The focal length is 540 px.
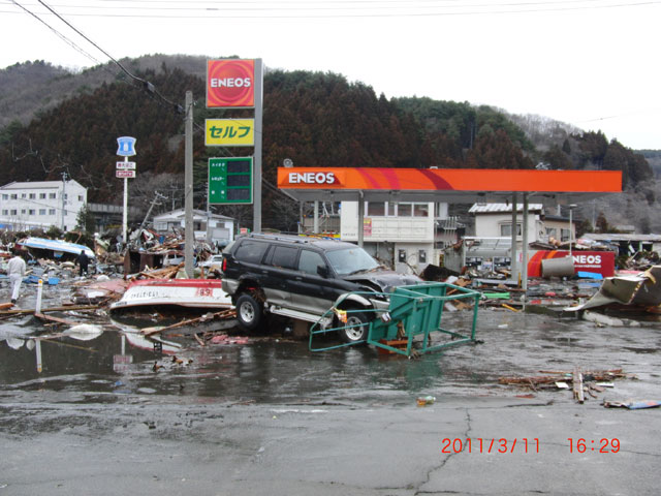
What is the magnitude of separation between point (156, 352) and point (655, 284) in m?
11.8

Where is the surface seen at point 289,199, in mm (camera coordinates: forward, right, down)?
(66000, -5026, -5916)

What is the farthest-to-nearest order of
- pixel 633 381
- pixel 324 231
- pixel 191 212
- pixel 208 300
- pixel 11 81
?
1. pixel 11 81
2. pixel 324 231
3. pixel 191 212
4. pixel 208 300
5. pixel 633 381

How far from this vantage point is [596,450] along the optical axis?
4863 millimetres

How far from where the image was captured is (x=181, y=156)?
256ft

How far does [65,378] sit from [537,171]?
701 inches

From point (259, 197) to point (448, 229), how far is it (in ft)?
131

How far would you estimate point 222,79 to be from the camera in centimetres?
2033

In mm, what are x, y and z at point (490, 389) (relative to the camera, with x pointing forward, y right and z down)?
(7246, 2158, 1907)

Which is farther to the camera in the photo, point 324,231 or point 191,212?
point 324,231

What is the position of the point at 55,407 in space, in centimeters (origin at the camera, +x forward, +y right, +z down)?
(654, -336, 195)

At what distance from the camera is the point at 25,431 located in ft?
18.5

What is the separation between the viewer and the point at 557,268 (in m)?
27.8

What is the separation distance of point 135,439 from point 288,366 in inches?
150

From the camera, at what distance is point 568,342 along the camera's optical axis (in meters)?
11.0

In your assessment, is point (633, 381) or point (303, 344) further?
point (303, 344)

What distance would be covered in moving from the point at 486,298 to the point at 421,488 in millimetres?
16046

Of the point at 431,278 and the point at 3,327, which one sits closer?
the point at 3,327

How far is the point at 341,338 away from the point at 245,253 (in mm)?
3281

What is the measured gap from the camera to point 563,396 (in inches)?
268

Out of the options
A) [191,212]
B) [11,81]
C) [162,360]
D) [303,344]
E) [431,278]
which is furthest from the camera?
[11,81]

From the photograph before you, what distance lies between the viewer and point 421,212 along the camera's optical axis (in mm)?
38562

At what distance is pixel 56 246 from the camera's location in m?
36.2
